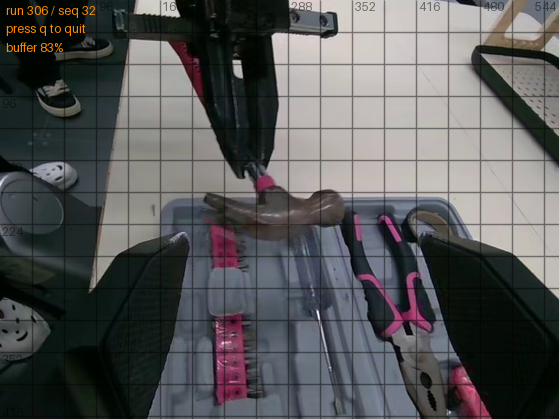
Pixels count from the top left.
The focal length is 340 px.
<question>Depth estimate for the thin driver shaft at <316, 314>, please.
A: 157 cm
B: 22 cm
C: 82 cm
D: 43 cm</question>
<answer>B</answer>
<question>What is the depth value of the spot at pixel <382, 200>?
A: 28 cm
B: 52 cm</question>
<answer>A</answer>
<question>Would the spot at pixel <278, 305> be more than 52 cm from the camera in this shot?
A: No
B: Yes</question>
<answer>A</answer>
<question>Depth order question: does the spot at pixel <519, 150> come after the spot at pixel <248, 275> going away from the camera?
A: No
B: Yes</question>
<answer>B</answer>
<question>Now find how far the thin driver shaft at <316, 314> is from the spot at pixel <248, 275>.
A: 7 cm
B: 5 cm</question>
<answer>B</answer>
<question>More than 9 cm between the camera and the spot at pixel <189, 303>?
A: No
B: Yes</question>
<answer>B</answer>
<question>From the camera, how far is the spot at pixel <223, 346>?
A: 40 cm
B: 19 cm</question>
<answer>B</answer>
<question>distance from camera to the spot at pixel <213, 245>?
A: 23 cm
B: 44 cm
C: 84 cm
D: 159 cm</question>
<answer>A</answer>
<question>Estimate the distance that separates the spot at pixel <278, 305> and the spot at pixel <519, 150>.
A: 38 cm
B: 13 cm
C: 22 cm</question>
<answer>A</answer>
